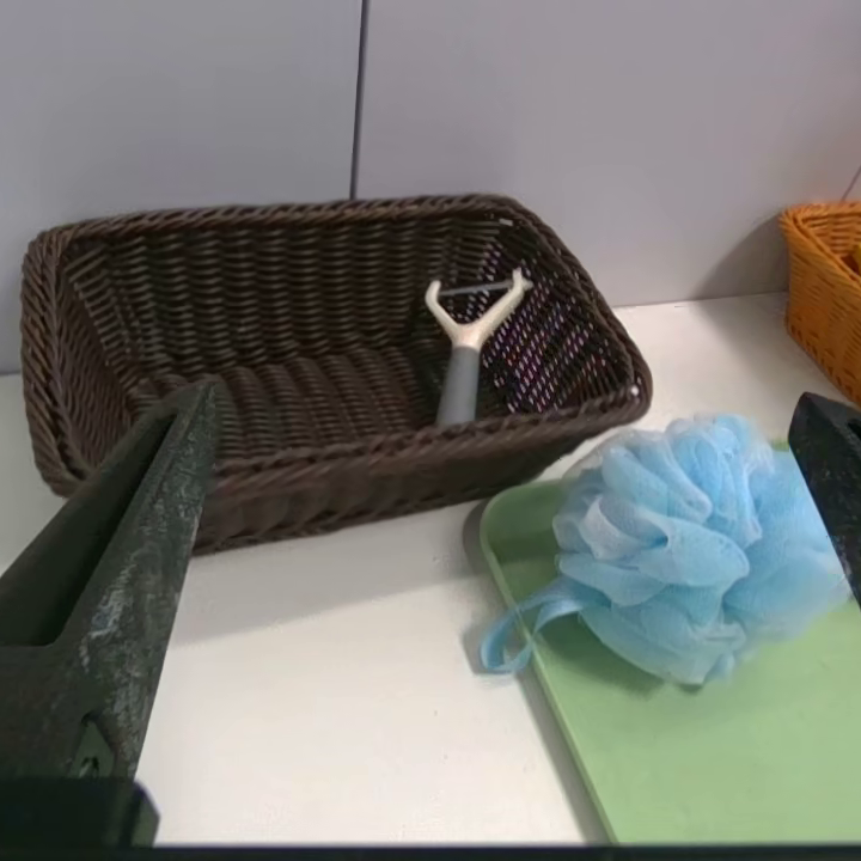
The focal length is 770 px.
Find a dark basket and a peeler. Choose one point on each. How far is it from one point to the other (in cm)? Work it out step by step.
Dark basket: pixel (261, 297), depth ≈ 46.8 cm
Peeler: pixel (469, 336), depth ≈ 46.8 cm
Offset in the image plane ≈ 12.9 cm
Depth offset = 46.8 − 46.8 = 0.0 cm
Total distance = √(offset in the image plane² + depth offset²) = √(12.9² + 0.0²) = 12.9 cm
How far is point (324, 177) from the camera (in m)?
0.450
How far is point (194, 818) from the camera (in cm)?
31.8
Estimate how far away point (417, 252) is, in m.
0.492
